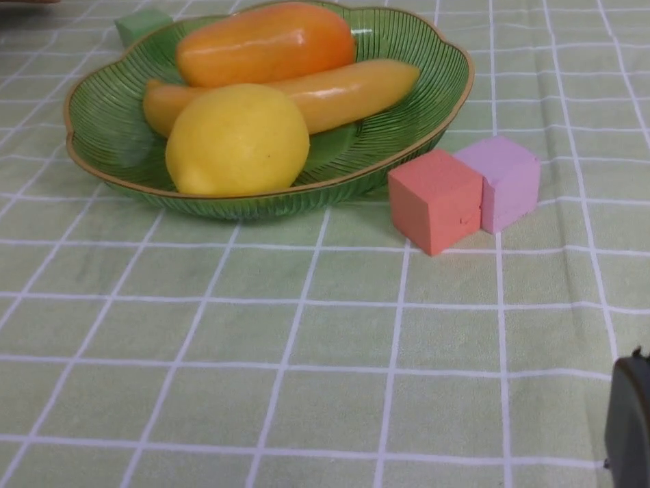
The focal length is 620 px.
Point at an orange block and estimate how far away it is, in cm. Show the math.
Position in the image: (435, 185)
Edge pixels: (393, 224), (480, 173)
Size in the image = √((480 - 393)² + (224 - 173)²) = 101 px
Actual size ≈ 5.4 cm
Distance = focal length · actual size / size in the image = 620 · 5.4 / 101 = 33.1 cm
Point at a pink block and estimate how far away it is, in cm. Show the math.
Position in the image: (495, 157)
Edge pixels: (488, 138), (519, 218)
Size in the image = √((519 - 488)² + (218 - 138)²) = 86 px
Actual size ≈ 4.7 cm
Distance = focal length · actual size / size in the image = 620 · 4.7 / 86 = 33.9 cm
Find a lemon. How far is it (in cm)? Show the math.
Position in the image: (237, 146)
Edge pixels: (167, 140), (308, 140)
Size in the image = 308 - 167 = 141 px
Actual size ≈ 7.2 cm
Distance = focal length · actual size / size in the image = 620 · 7.2 / 141 = 31.7 cm
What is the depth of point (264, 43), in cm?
36.7
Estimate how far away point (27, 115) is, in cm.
45.6
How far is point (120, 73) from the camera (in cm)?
42.4
